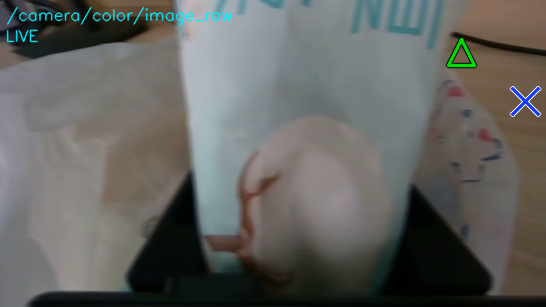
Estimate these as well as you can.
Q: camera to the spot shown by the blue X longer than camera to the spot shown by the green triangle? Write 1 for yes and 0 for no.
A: 0
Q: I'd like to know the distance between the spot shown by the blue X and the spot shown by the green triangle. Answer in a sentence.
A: Between the spot shown by the blue X and the spot shown by the green triangle, the distance is 9.3 centimetres.
